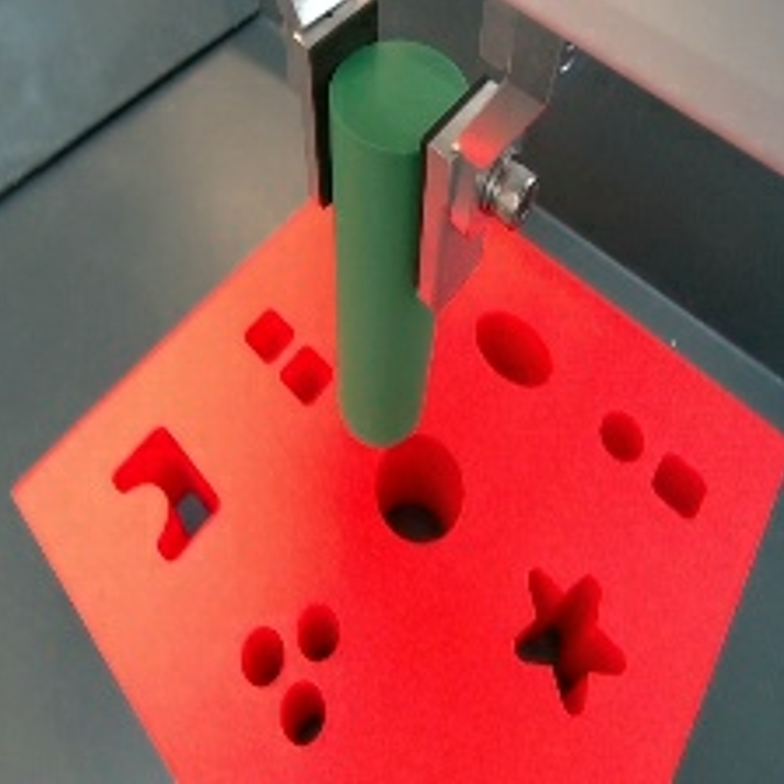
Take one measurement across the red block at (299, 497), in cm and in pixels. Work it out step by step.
True size ≈ 30.1 cm
Edge pixels: (15, 497), (771, 497)
Size in the image = 771 - 15 = 756 px
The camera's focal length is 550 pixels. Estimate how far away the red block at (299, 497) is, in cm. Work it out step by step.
Depth = focal length * true size / size in the image = 550 * 30.1 / 756 = 21.9 cm
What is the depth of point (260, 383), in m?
0.24
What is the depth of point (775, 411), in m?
0.29
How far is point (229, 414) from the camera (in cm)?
23.3
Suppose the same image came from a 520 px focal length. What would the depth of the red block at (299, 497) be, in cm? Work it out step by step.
Depth = focal length * true size / size in the image = 520 * 30.1 / 756 = 20.7 cm
